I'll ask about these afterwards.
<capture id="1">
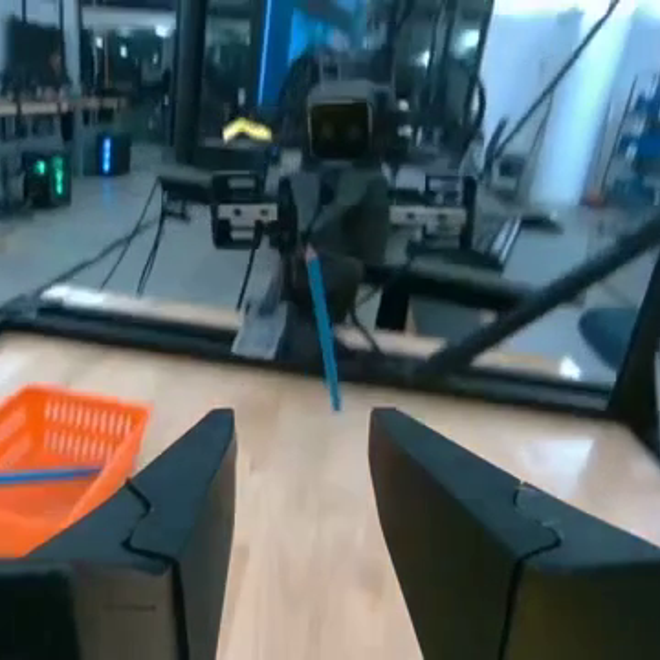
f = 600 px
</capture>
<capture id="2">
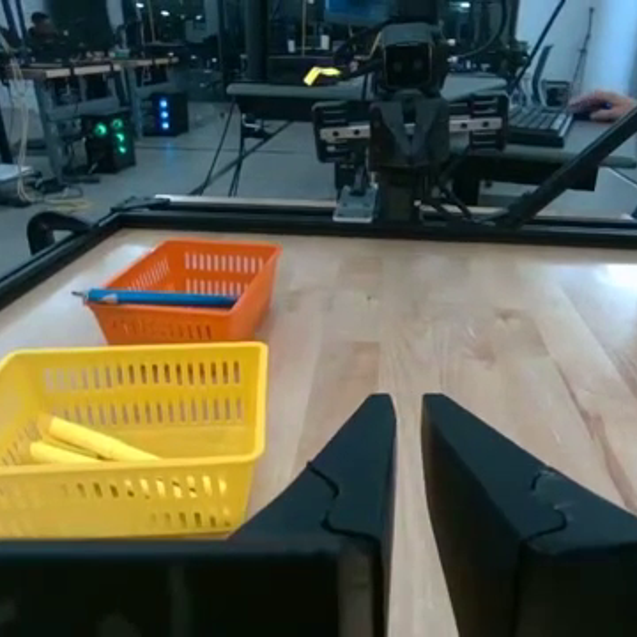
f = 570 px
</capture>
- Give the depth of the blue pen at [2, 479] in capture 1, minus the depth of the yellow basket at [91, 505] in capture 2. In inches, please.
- 5.7 inches
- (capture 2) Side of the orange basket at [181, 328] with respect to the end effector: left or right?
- left
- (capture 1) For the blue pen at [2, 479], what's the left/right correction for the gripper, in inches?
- 7.3 inches left
